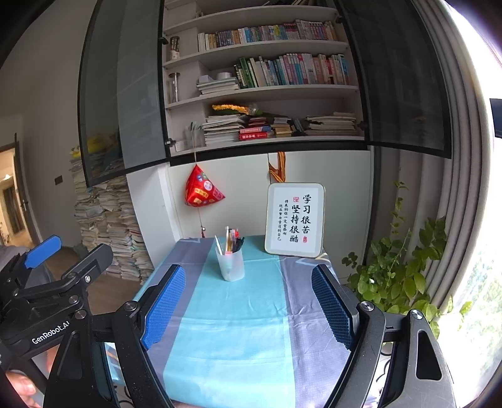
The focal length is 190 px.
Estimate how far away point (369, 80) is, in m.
0.64
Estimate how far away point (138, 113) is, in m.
0.68
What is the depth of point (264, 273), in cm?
55.6
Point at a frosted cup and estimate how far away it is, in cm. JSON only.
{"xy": [231, 264], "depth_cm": 51.5}
